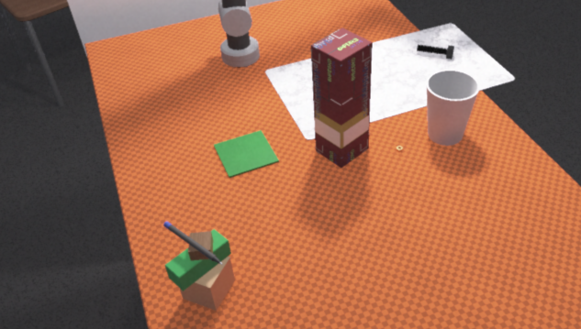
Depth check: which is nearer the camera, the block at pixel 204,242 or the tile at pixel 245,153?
The block is closer.
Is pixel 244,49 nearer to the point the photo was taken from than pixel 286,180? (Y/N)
N
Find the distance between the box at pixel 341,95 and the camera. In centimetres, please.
Approximately 92.4 cm.
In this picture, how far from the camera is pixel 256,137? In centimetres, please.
109.8 cm or so.
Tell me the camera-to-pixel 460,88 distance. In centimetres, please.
Close to 104.4 cm.
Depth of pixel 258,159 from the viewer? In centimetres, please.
It's 105.6 cm away.
